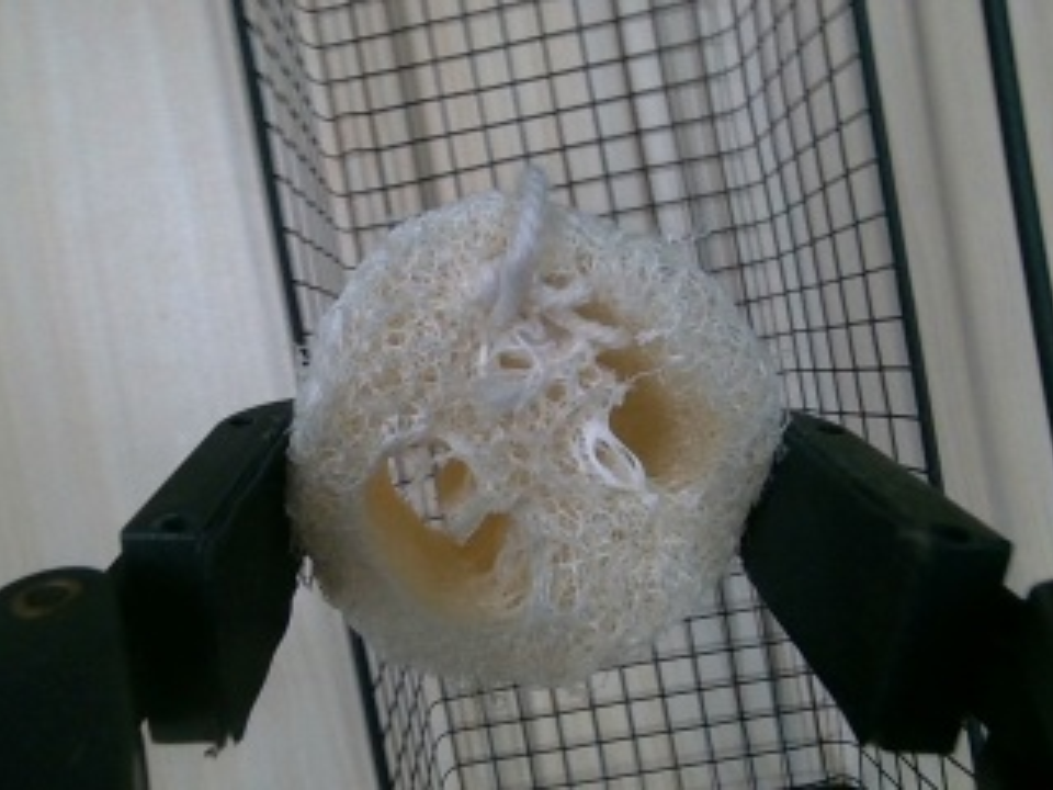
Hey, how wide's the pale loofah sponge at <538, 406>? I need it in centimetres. 5.1
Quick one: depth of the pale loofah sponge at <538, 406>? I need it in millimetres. 73
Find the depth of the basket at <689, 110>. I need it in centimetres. 24.4
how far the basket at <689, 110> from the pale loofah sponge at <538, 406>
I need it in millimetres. 211
